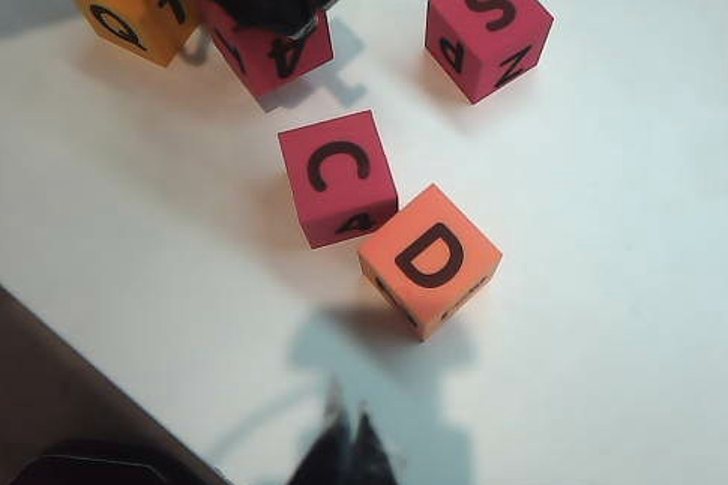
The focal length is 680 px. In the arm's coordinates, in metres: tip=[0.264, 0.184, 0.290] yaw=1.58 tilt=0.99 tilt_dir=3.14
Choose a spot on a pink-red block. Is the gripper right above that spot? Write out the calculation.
Pink-red block: pixel (488, 27)
Where the gripper would land: (386, 469)
Offset right in the image ≈ 0.047 m
Offset up in the image ≈ 0.222 m
Image right, in the arm's axes = (cos(yaw), sin(yaw)) = (cos(1.58), sin(1.58)) = (-0.009, 1.000)
Image up, in the arm's axes = (-sin(yaw), cos(yaw)) = (-1.000, -0.009)
Move = offset right * image right + offset up * image up = 0.047 * (-0.009, 1.000) + 0.222 * (-1.000, -0.009) = (-0.222, 0.045) m
New position = tip + move = (0.264, 0.184) + (-0.222, 0.045) = (0.042, 0.229) m
Length of the move = sqrt((-0.222)^2 + 0.045^2) = 0.227 m
Lined up (within 0.02 m)? 0.227 >= 0.02, so no
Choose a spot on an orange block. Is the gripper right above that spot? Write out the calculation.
Orange block: pixel (428, 257)
Where the gripper would land: (386, 469)
Offset right in the image ≈ 0.017 m
Offset up in the image ≈ 0.092 m
Image right, in the arm's axes = (cos(yaw), sin(yaw)) = (cos(1.58), sin(1.58)) = (-0.009, 1.000)
Image up, in the arm's axes = (-sin(yaw), cos(yaw)) = (-1.000, -0.009)
Move = offset right * image right + offset up * image up = 0.017 * (-0.009, 1.000) + 0.092 * (-1.000, -0.009) = (-0.092, 0.016) m
New position = tip + move = (0.264, 0.184) + (-0.092, 0.016) = (0.172, 0.200) m
Length of the move = sqrt((-0.092)^2 + 0.016^2) = 0.093 m
Lined up (within 0.02 m)? 0.093 >= 0.02, so no
